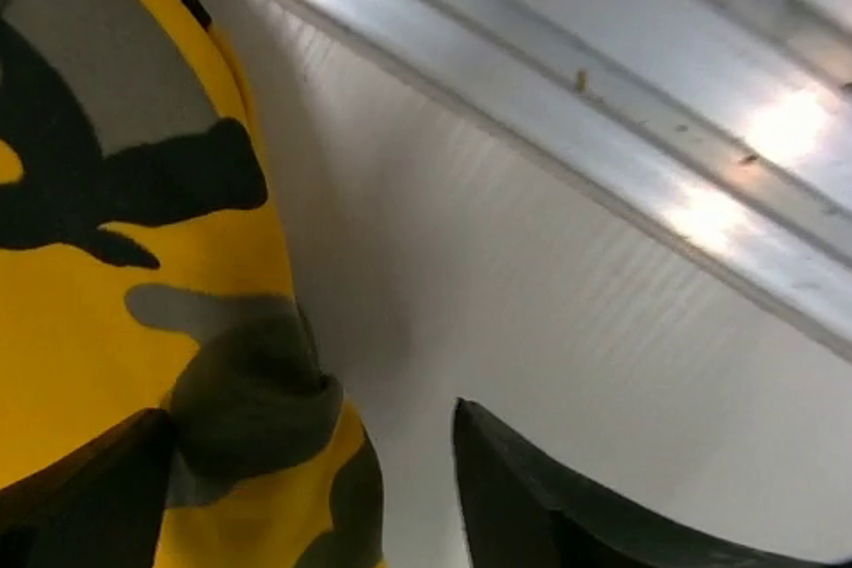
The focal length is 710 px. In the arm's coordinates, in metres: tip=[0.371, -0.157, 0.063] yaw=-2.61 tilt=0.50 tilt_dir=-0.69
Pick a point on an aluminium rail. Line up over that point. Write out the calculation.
Aluminium rail: at (564, 93)
Spot straight below the gripper: (311, 420)
Error right in the picture ≈ 0.050 m
Error up in the picture ≈ 0.063 m
Picture right, in the arm's axes = (cos(yaw), sin(yaw)) = (cos(-2.61), sin(-2.61)) = (-0.862, -0.507)
Picture up, in the arm's axes = (-sin(yaw), cos(yaw)) = (0.507, -0.862)
Move = error right × picture right + error up × picture up = 0.050 × (-0.862, -0.507) + 0.063 × (0.507, -0.862) = (-0.011, -0.080) m
New position = tip + move = (0.371, -0.157) + (-0.011, -0.080) = (0.360, -0.237) m
Length of the move = √((-0.011)² + (-0.080)²) = 0.081 m
Already lined up (within 0.02 m)? 0.081 ≥ 0.02, so no
